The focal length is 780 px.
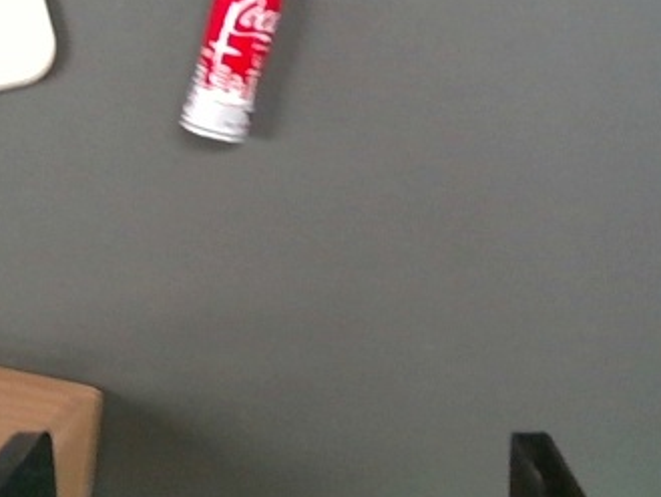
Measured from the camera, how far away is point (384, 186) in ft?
2.13

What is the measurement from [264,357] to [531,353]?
23.3cm

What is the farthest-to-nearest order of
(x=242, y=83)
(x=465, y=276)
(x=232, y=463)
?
(x=232, y=463)
(x=465, y=276)
(x=242, y=83)

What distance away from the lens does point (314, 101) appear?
63.2cm

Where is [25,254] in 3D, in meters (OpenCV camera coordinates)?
(-0.265, 0.005, 0.670)

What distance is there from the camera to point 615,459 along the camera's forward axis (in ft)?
2.33

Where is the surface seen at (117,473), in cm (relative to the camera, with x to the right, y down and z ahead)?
(-19.5, 20.5, 72.4)

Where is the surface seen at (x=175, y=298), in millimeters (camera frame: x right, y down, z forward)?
(-135, 43, 678)

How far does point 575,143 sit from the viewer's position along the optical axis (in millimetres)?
636

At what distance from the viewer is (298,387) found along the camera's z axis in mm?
697

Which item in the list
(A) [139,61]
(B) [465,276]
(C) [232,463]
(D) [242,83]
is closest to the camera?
(D) [242,83]

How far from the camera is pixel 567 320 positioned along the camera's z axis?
2.217 ft

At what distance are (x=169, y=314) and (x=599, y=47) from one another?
1.395ft

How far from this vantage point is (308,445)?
71.2 cm

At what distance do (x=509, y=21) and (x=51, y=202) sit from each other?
0.41 meters

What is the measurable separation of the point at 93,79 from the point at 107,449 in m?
0.33

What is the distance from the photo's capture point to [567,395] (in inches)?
27.30

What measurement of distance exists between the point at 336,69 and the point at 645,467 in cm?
44.8

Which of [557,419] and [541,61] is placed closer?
[541,61]

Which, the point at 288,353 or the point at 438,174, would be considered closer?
the point at 438,174

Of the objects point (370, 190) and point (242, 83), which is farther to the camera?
point (370, 190)

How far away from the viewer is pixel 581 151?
637mm

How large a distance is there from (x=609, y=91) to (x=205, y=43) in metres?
0.33
